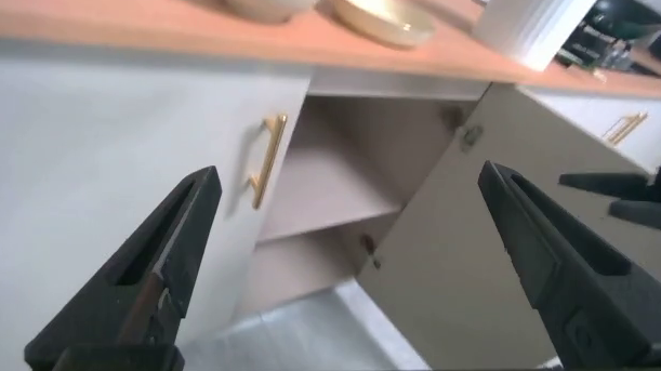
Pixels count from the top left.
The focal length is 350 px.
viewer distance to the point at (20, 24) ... 8 inches.
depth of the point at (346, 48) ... 14 inches.
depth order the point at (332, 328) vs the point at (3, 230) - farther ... The point at (332, 328).
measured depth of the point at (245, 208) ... 19 inches.
